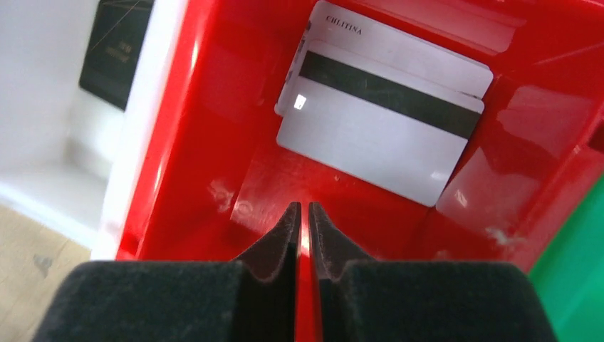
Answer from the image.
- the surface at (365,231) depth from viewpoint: 17.0 cm
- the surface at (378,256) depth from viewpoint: 17.1 cm
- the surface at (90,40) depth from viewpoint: 18.2 cm
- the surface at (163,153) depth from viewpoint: 9.9 cm
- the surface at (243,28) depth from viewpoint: 10.7 cm
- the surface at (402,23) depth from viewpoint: 14.5 cm
